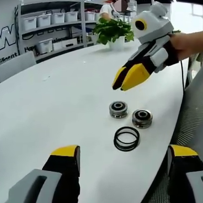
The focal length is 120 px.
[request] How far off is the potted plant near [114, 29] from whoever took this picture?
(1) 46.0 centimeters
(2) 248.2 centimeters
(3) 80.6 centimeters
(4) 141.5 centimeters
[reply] 3
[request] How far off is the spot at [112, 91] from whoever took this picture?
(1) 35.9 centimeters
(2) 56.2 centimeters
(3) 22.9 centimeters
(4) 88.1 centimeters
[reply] 1
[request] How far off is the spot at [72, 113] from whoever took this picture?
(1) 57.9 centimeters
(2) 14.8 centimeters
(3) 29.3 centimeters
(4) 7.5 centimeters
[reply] 3
